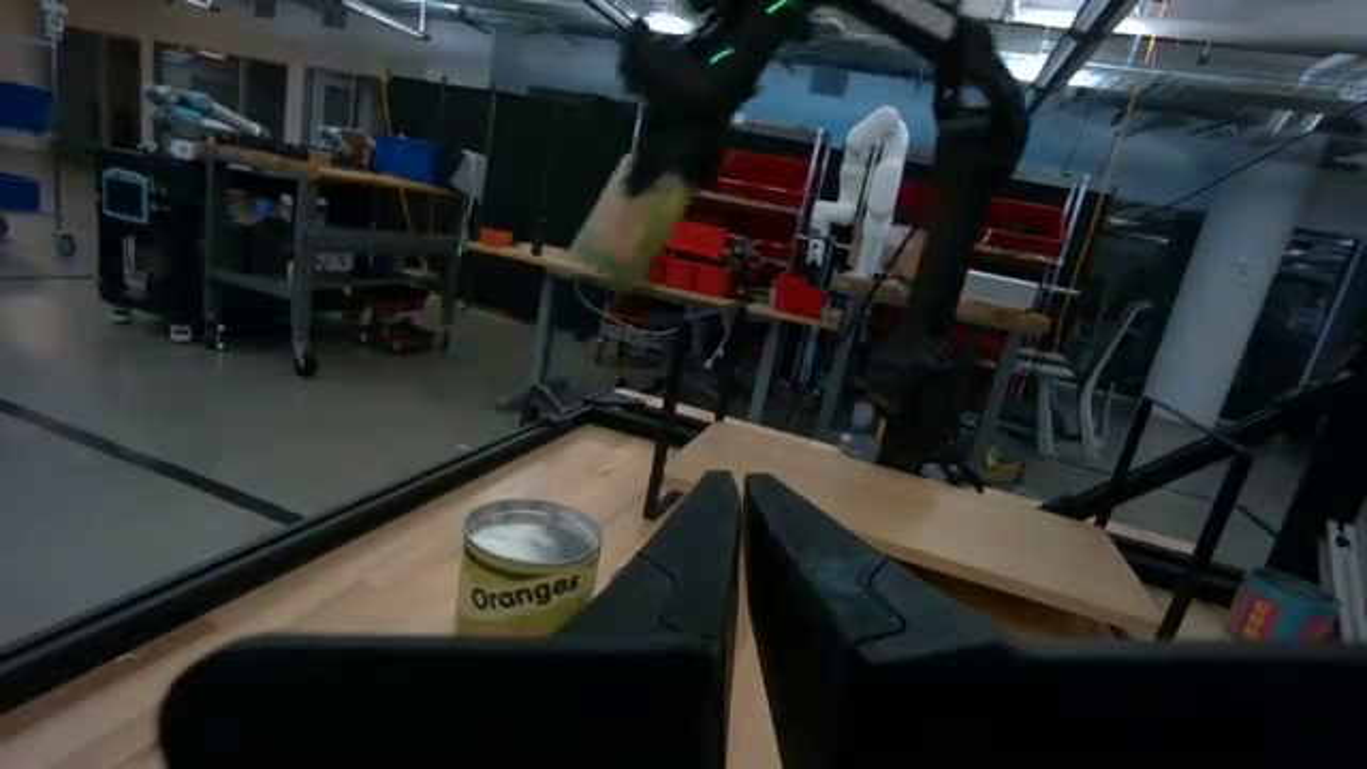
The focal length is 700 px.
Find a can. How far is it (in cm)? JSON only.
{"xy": [535, 541], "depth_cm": 33.2}
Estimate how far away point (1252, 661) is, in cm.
3.5
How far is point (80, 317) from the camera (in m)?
3.78
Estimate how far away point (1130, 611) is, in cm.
50.5
